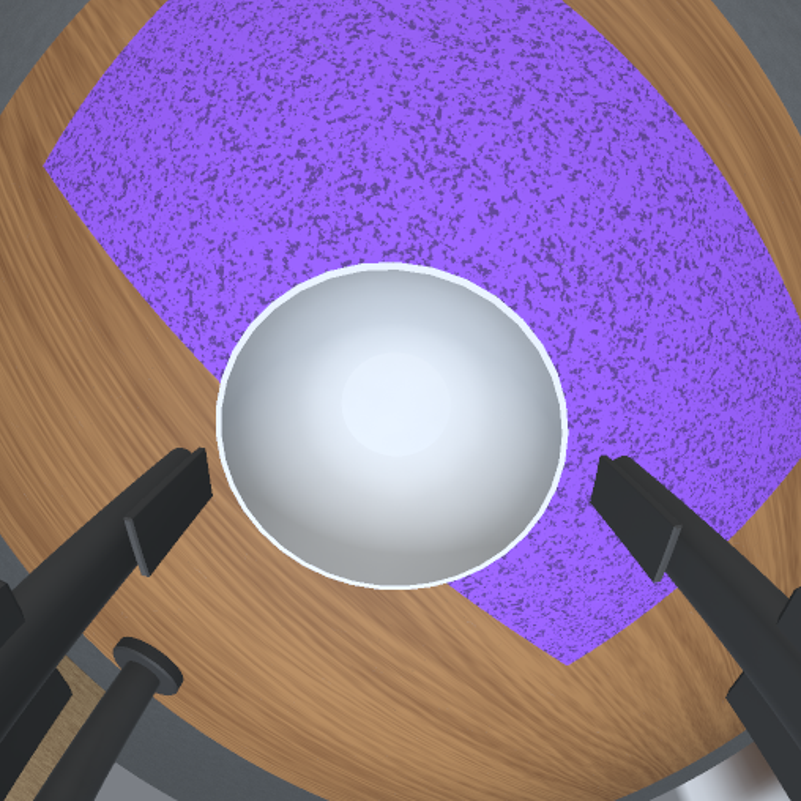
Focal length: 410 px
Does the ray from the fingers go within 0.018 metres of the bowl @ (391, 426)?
no
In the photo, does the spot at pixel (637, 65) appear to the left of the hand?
no
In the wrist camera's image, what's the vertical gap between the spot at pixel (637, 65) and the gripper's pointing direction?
0.208 metres up
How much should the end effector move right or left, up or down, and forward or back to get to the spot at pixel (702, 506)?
0.243 metres to the right, 0.111 metres down and 0.128 metres forward
